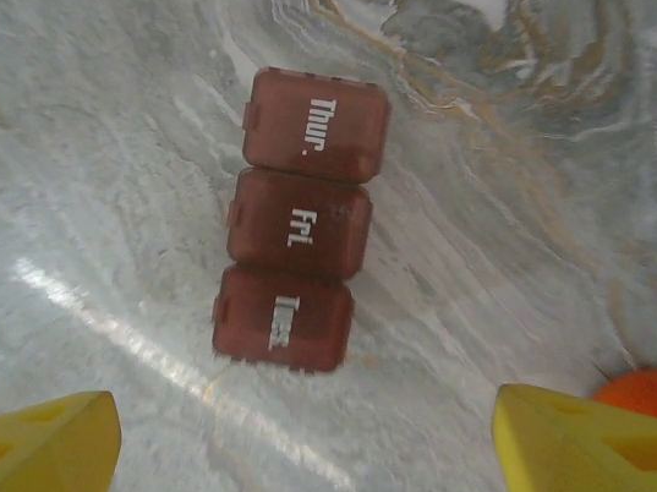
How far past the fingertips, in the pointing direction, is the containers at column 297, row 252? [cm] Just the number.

5.3

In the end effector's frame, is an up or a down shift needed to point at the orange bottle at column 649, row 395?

down

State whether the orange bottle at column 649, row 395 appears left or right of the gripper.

right

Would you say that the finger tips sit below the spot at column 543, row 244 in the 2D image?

yes

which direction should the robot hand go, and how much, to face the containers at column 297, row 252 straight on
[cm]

0.2 to the left / 0.7 up

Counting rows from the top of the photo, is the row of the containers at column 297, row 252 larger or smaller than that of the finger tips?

smaller

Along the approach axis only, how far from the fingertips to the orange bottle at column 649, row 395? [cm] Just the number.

4.2

